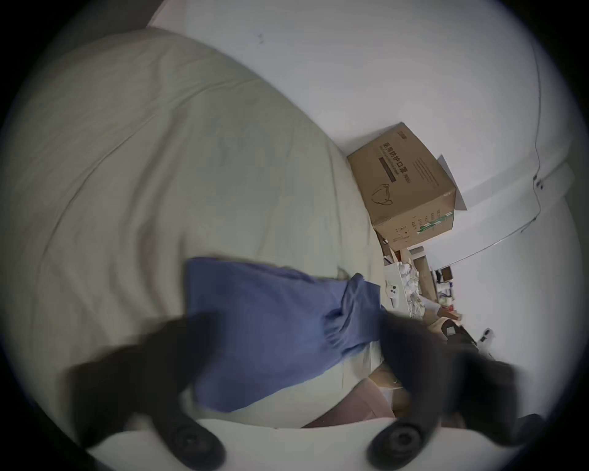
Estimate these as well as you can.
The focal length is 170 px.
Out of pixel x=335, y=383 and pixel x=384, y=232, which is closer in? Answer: pixel x=335, y=383
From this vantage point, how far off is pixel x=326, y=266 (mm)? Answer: 355 millimetres
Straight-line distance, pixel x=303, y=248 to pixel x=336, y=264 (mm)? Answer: 116 millimetres
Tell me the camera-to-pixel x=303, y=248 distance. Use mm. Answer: 316 millimetres
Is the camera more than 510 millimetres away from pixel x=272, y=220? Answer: no
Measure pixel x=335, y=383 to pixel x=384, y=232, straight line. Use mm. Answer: 851 millimetres
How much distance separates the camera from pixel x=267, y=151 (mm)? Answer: 355 millimetres
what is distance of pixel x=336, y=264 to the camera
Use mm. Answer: 389 millimetres
